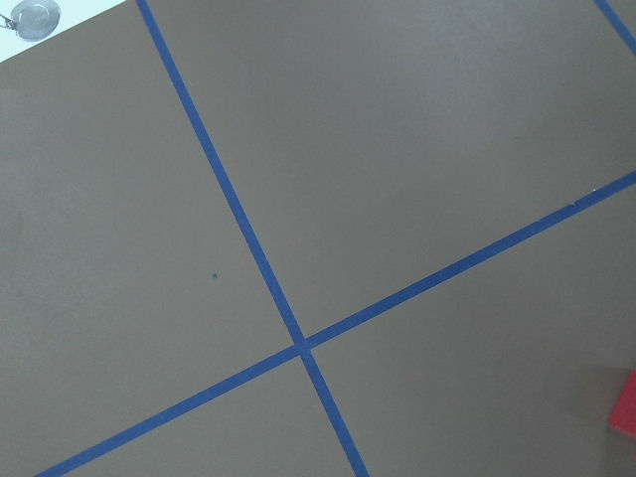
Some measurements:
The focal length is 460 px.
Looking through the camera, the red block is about 36.1 centimetres away.
